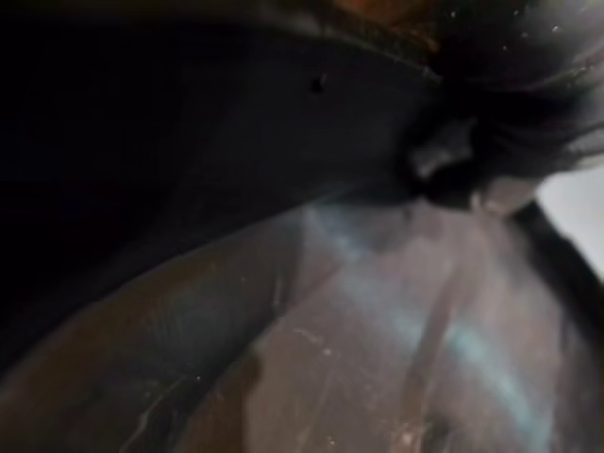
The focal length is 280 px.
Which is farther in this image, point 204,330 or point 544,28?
point 204,330

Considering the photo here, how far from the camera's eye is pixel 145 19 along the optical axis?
0.041m

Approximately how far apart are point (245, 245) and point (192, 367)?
0.099 feet

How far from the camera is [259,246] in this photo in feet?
0.252

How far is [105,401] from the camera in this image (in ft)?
0.156

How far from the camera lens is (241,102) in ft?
0.182

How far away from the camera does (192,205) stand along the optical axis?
6.4cm

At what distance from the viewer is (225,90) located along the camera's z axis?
0.169 feet

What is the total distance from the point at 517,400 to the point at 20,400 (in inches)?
5.37

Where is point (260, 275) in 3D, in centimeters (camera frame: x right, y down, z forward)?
(-1.3, 1.1, 7.4)

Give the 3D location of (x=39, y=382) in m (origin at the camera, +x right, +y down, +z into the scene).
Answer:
(-0.042, 0.023, 0.044)

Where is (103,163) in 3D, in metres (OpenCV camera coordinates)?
(-0.036, -0.012, 0.050)

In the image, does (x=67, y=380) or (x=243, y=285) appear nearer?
(x=67, y=380)

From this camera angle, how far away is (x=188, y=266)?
0.208 feet

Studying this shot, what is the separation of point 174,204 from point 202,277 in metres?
0.017

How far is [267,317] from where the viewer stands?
71 mm

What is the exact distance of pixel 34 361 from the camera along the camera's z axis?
0.144 feet

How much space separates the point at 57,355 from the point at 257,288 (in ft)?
0.126

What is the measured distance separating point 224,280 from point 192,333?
0.044ft
